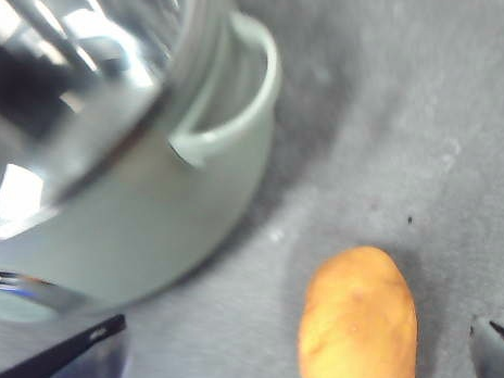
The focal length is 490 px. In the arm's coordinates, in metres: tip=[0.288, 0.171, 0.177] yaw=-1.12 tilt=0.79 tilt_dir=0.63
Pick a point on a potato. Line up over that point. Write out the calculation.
Potato: at (358, 338)
Where the gripper would land: (339, 377)
Error right in the image: about 0.011 m
Error up in the image: about 0.018 m
Image right, in the arm's axes = (cos(yaw), sin(yaw)) = (cos(-1.12), sin(-1.12)) = (0.436, -0.900)
Image up, in the arm's axes = (-sin(yaw), cos(yaw)) = (0.900, 0.436)
Move = error right * image right + error up * image up = 0.011 * (0.436, -0.900) + 0.018 * (0.900, 0.436) = (0.021, -0.002) m
Goal = tip + move = (0.288, 0.171) + (0.021, -0.002) = (0.309, 0.169) m
Distance to move = sqrt(0.021^2 + (-0.002)^2) = 0.021 m
Lined up before the move (within 0.02 m)? 0.021 >= 0.02, so no
